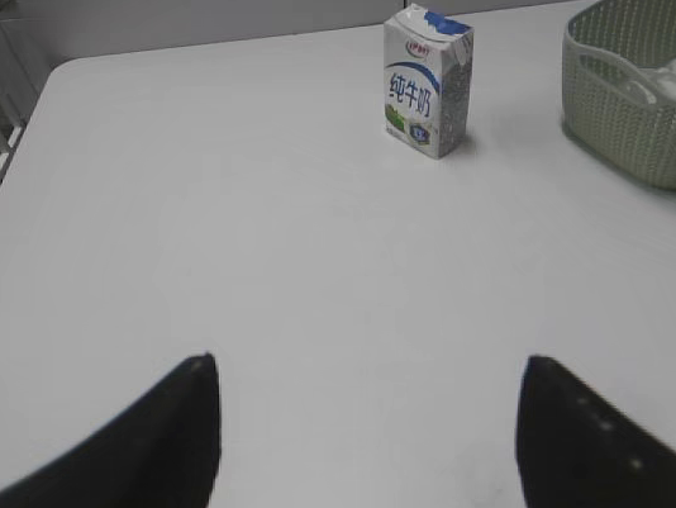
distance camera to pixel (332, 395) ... 37.2 centimeters
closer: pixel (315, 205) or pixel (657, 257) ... pixel (657, 257)
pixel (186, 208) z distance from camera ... 49.7 centimeters
